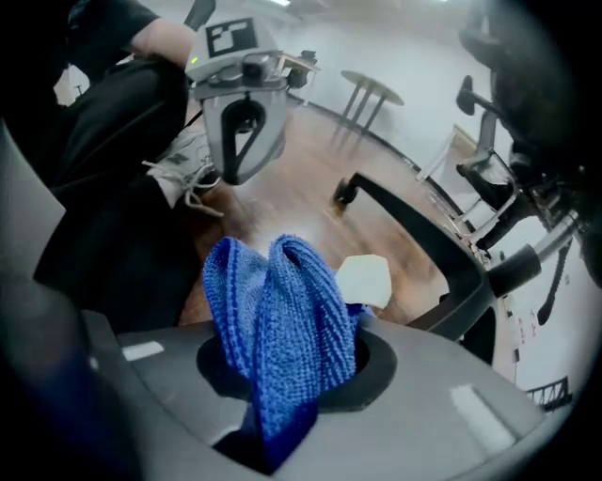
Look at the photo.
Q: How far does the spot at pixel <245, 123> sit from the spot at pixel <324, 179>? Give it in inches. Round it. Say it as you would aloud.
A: thirteen inches
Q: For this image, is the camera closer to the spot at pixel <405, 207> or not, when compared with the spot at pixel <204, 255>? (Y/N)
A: N
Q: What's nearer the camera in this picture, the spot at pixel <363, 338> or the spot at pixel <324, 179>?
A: the spot at pixel <363, 338>
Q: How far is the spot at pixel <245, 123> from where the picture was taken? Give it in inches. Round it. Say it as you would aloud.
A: six inches
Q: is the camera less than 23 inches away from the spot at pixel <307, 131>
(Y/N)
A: N
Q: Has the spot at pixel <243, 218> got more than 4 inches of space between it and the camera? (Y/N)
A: Y
